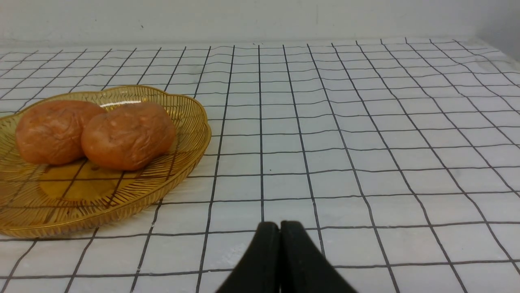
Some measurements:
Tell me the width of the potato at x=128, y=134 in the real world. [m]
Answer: 0.089 metres
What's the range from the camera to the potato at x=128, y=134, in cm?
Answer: 35.5 centimetres
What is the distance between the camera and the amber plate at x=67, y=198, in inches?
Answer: 14.0 inches
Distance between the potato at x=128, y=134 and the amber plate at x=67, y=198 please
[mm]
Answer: 85 millimetres
